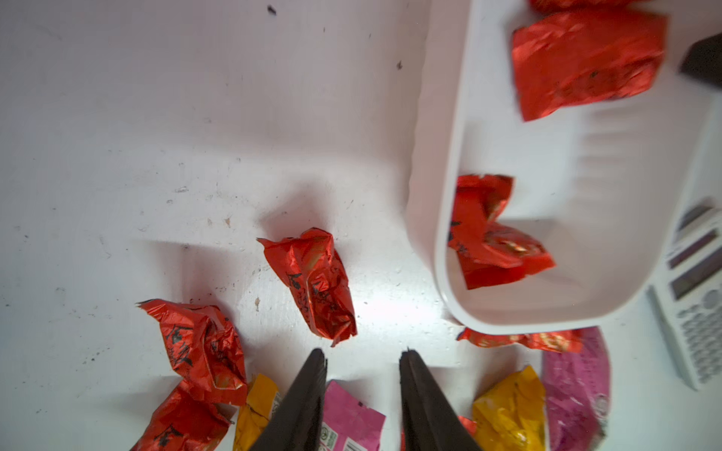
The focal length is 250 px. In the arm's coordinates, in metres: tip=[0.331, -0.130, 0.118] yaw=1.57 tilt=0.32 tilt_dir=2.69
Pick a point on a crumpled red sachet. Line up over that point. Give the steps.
Crumpled red sachet: pixel (312, 285)
Spot straight below the gripper: (344, 274)
Offset right in the image: about -0.021 m
Offset up in the image: about 0.001 m
Image right, in the arm's axes = (cos(yaw), sin(yaw)) = (cos(1.57), sin(1.57)) = (0.001, 1.000)
Image up, in the arm's axes = (-sin(yaw), cos(yaw)) = (-1.000, 0.001)
Move = offset right * image right + offset up * image up = -0.021 * (0.001, 1.000) + 0.001 * (-1.000, 0.001) = (-0.001, -0.021) m
New position = tip + move = (0.331, -0.130) + (-0.001, -0.021) = (0.330, -0.151) m
Distance to move = sqrt((-0.001)^2 + (-0.021)^2) = 0.021 m
Lined up already (within 0.02 m)? 0.021 >= 0.02, so no
